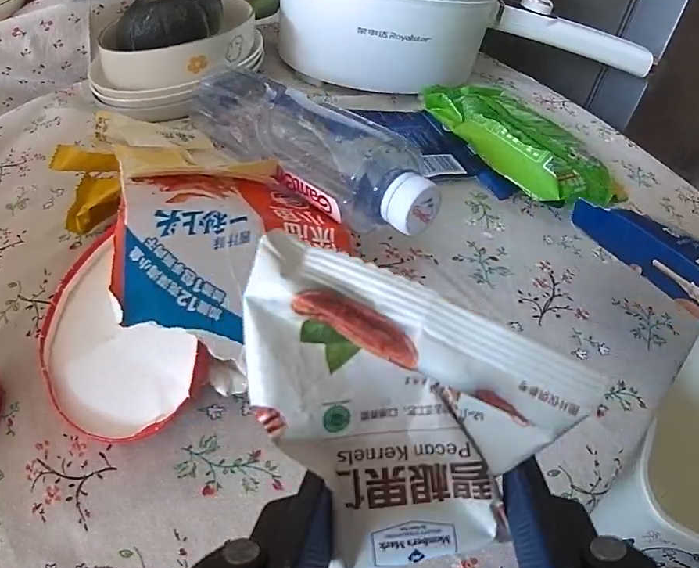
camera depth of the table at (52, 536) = 17.9 cm
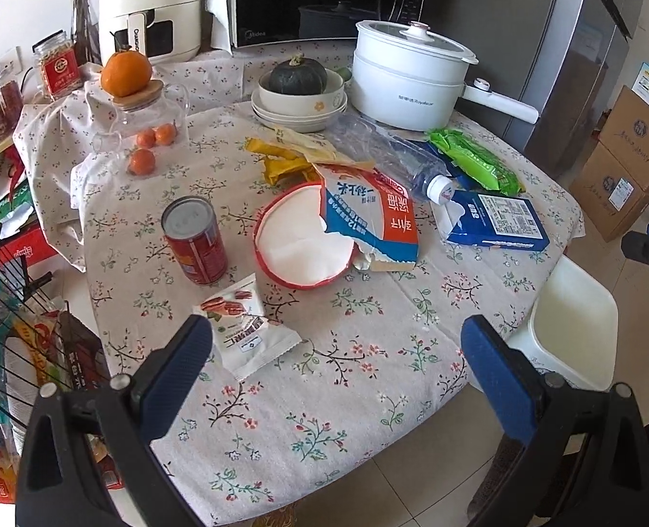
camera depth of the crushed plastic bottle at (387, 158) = 42.4 cm
